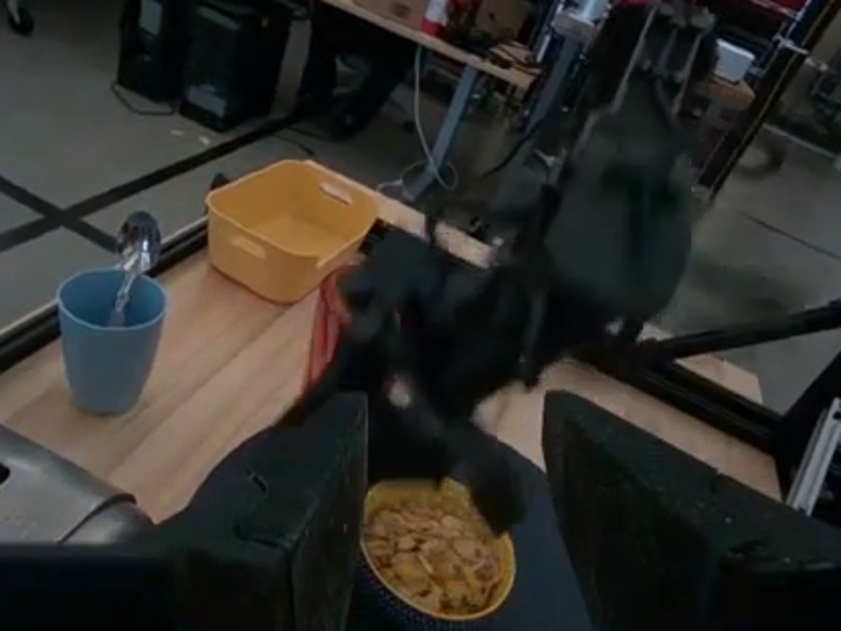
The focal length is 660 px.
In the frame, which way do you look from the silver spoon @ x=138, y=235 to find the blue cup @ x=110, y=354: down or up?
down
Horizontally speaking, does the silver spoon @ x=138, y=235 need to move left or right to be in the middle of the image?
right
